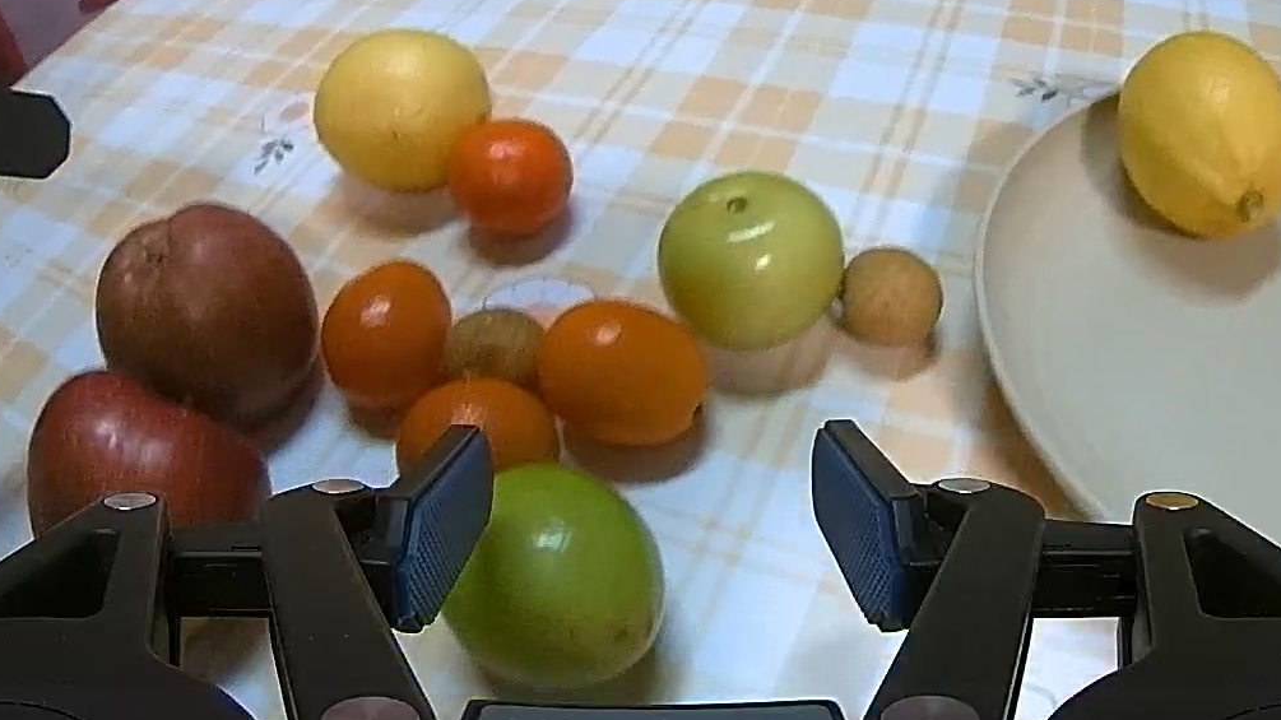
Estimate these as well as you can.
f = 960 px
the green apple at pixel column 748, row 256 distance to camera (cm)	23.0
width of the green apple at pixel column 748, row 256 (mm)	45
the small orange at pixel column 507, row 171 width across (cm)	3.8
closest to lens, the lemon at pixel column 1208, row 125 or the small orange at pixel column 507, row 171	lemon
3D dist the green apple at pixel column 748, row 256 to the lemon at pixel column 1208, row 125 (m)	0.130
